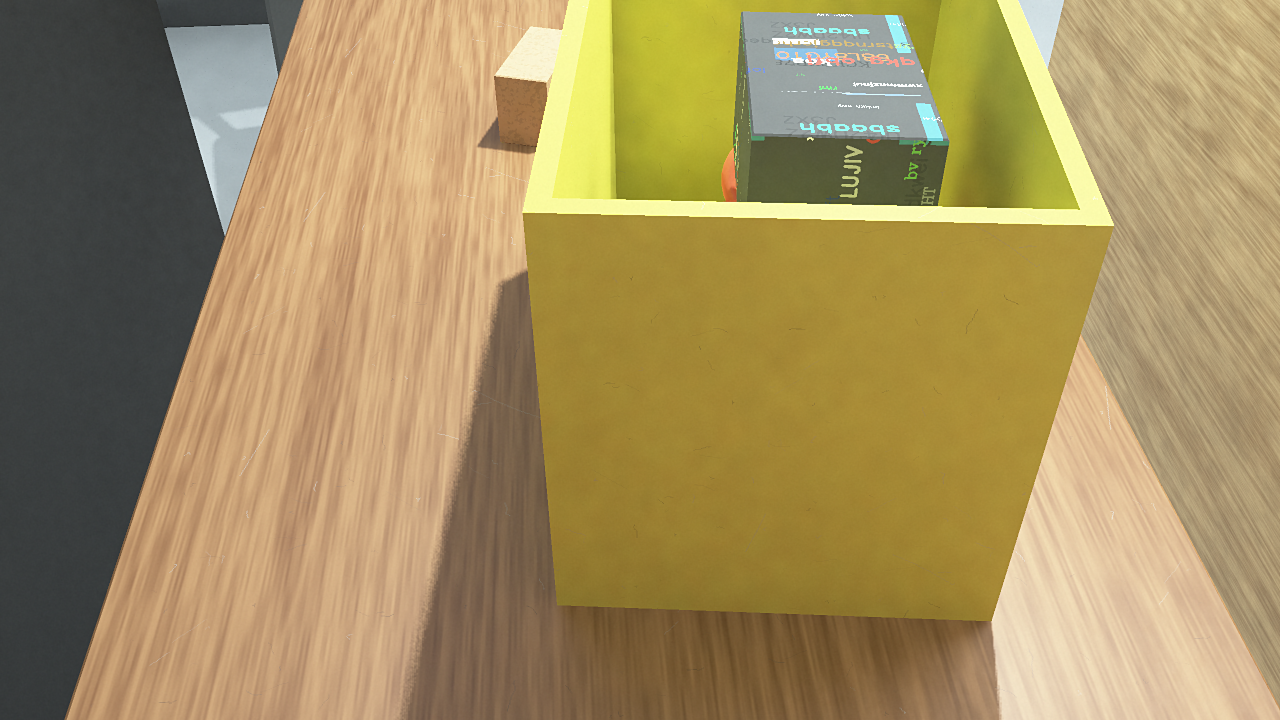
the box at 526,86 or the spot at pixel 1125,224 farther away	the spot at pixel 1125,224
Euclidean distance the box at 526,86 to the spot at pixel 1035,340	48.6 cm
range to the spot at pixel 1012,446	47.2 cm
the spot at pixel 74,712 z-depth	51.5 cm
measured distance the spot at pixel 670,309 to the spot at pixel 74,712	31.7 cm
